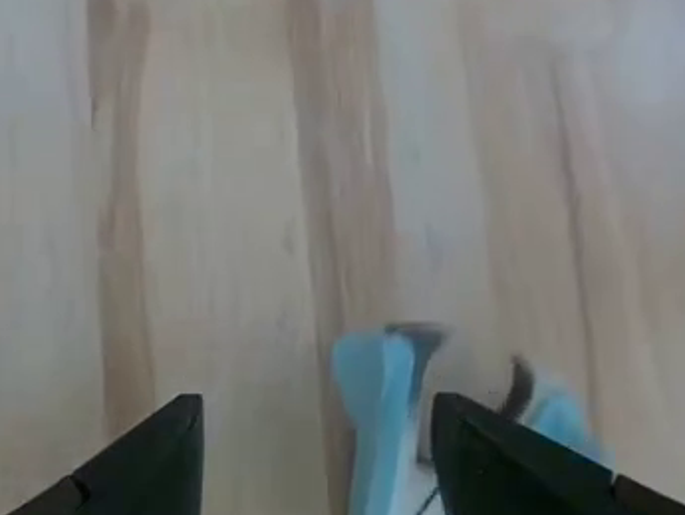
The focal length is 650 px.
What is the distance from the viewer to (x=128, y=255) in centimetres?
13.4

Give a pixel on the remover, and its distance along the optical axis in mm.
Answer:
(394, 460), 132 mm

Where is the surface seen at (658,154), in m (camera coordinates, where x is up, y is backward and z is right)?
(0.027, -0.187, 0.084)

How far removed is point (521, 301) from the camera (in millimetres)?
163

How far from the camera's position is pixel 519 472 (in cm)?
8.0

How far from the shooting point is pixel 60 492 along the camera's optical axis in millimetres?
65

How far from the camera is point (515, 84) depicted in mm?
177

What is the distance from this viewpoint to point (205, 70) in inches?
5.86

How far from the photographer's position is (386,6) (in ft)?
0.55

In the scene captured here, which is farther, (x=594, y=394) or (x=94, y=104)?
(x=594, y=394)

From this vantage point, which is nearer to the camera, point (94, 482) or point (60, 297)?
point (94, 482)

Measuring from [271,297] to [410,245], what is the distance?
0.119 feet

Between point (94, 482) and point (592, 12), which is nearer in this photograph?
point (94, 482)

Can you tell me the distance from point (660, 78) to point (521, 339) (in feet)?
0.29

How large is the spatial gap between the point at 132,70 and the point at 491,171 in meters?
0.09

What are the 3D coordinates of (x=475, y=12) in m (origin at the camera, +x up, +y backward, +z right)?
(0.063, -0.177, 0.034)

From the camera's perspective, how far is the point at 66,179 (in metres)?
0.13

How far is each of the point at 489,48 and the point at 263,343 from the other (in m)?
0.10
